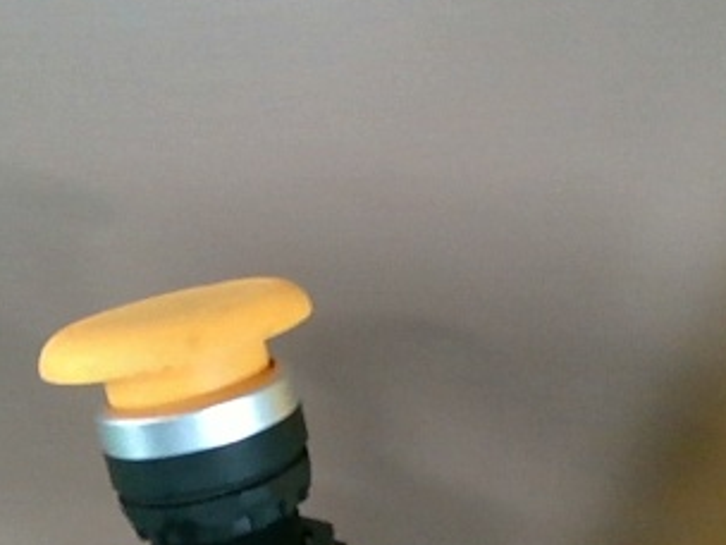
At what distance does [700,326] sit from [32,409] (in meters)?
0.152

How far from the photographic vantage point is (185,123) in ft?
0.639

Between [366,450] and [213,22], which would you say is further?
[366,450]

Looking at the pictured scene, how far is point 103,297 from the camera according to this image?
0.202 meters

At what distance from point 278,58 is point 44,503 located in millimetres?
116

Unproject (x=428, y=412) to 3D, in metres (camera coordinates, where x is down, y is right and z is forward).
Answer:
(0.032, 0.015, 0.210)

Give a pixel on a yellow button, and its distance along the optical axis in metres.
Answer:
(199, 467), 0.123 metres

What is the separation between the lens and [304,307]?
0.141 metres

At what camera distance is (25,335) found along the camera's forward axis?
203 millimetres

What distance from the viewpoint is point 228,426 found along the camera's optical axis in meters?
0.123

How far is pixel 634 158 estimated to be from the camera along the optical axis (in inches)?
7.80

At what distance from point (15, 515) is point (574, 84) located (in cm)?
16.0

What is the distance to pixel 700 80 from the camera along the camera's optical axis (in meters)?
0.195

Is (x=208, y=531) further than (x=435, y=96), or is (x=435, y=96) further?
(x=435, y=96)

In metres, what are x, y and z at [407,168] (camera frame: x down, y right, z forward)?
(-0.022, 0.009, 0.198)

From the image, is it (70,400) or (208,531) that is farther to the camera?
(70,400)

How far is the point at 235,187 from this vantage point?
0.649ft

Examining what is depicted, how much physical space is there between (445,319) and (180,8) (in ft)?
0.280
